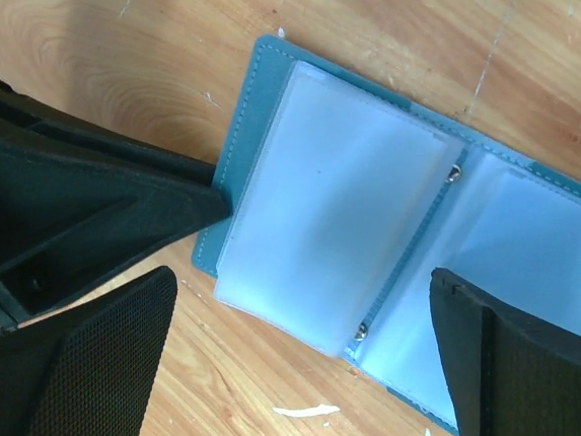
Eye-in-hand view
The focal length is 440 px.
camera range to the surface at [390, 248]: 150 mm
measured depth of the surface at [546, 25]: 125 mm
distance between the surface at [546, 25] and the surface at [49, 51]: 209 mm
